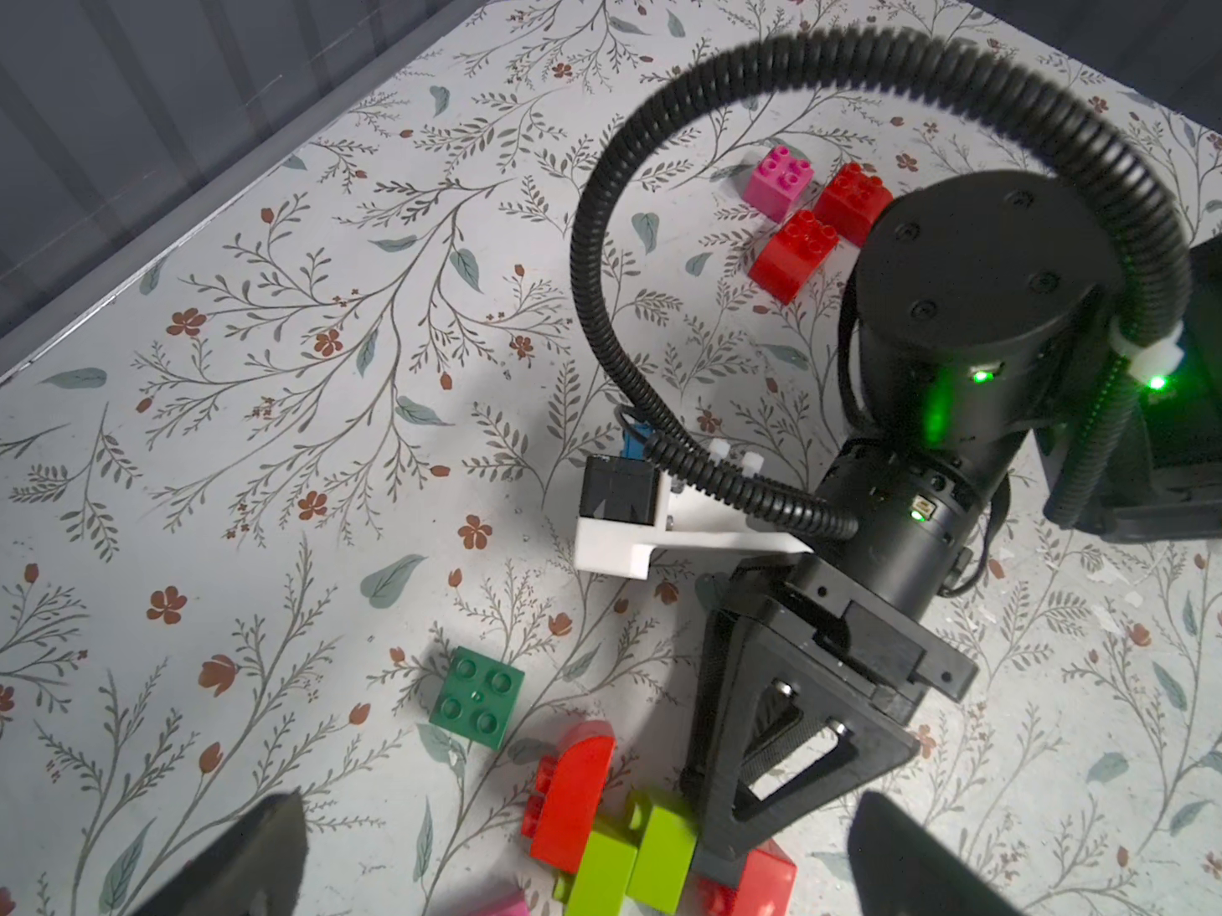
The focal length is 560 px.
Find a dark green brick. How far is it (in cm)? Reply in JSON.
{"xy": [473, 706], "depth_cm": 23.7}
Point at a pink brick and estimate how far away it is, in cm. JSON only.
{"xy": [781, 179], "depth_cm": 36.1}
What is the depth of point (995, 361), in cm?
15.1
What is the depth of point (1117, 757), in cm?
27.6
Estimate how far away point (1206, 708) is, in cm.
28.7
